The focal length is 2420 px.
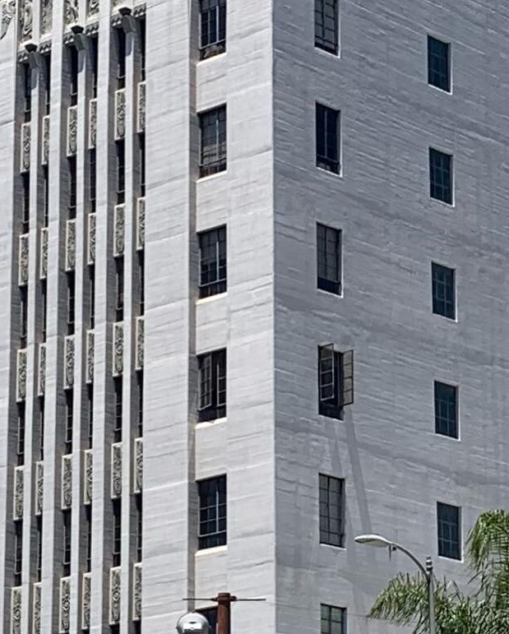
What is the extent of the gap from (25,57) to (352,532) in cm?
1965

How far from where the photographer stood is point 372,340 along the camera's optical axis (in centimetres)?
7294

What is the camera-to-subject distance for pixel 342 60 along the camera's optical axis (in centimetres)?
7448

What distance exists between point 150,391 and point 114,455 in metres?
2.34

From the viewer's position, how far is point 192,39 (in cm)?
7405

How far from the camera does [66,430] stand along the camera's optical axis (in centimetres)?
7468

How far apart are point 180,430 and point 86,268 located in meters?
7.07

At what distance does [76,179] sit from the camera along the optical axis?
7638 cm

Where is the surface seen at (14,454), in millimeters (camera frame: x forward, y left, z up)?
(75630, 7510, -4296)

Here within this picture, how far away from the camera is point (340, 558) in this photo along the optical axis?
230ft

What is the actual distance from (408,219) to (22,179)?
1259 cm

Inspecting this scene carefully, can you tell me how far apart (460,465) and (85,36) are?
59.1 ft

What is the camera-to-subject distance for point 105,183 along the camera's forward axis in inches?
2949

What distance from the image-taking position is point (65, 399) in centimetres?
7486

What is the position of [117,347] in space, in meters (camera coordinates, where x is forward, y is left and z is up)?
(73.72, 4.16, -0.93)

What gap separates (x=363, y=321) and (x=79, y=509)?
33.8 feet

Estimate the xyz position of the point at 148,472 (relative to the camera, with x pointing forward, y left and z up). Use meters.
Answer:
(71.62, 3.14, -4.60)

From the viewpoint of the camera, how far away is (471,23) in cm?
7974
